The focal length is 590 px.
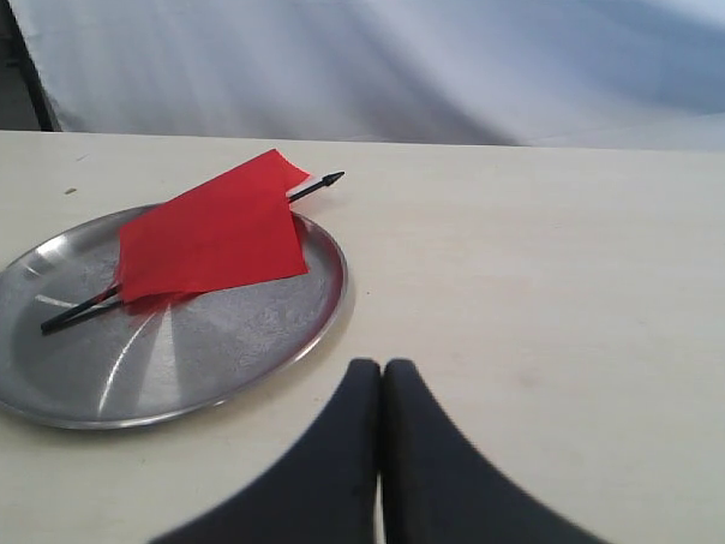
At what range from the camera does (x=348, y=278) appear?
0.474 meters

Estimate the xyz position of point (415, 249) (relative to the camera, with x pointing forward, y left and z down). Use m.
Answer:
(0.507, -0.046, -0.020)

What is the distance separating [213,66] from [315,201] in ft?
2.283

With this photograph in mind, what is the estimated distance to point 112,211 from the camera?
57.6 cm

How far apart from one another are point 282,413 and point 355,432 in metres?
0.281

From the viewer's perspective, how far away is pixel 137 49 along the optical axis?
1.162 meters

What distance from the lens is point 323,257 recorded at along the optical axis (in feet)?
1.595

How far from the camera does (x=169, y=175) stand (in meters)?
0.644

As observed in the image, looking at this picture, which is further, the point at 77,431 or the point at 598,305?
the point at 598,305

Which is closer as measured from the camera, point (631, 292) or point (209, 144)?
point (631, 292)

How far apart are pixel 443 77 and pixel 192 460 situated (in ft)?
2.991

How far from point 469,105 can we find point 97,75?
753 mm

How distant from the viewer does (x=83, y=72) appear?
3.967ft

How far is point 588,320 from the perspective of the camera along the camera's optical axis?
42.2cm

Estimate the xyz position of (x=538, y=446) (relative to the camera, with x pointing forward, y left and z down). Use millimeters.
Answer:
(334, -98, 97)

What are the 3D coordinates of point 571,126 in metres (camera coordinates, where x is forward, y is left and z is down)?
(1.097, -0.390, -0.271)

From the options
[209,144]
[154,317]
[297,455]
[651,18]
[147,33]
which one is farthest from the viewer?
[147,33]

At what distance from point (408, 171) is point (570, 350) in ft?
0.996

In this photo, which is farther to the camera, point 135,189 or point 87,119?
point 87,119

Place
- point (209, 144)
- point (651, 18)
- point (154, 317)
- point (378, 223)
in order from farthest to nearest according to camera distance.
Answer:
point (651, 18) > point (209, 144) > point (378, 223) > point (154, 317)

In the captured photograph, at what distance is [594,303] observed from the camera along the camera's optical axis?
1.441 ft

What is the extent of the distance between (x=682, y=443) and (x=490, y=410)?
0.105m

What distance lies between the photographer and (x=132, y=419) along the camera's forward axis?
0.336m
